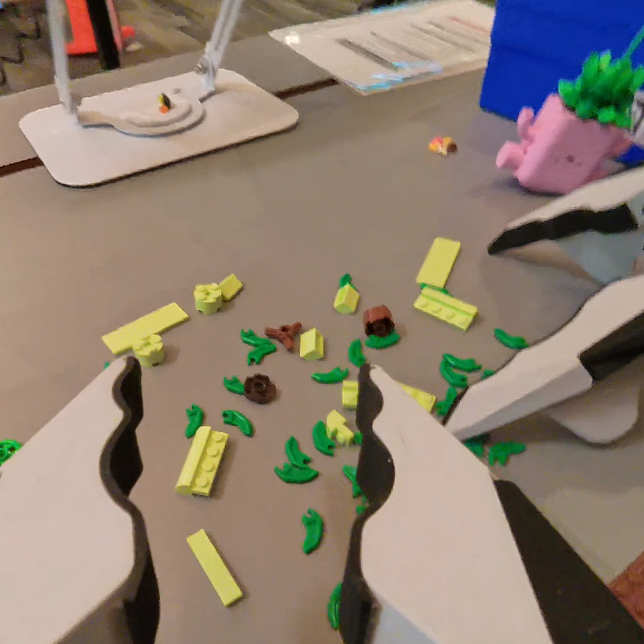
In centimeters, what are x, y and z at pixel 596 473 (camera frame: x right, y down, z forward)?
(11.8, 7.0, 22.5)

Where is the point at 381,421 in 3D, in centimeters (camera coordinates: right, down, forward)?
(1.2, 2.3, 10.9)

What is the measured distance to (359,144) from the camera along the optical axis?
0.461 m

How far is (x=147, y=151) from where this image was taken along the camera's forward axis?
434 millimetres

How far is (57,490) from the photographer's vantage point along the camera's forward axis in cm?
7.8

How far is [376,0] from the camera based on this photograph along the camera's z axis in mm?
2478

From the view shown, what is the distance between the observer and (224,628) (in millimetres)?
159

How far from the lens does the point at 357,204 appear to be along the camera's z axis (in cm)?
39.0

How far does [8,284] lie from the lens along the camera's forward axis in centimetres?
30.2

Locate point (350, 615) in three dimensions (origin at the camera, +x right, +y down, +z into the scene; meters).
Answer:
(0.009, 0.098, 0.149)

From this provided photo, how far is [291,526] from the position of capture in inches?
7.59

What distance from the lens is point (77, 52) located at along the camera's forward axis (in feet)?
8.892
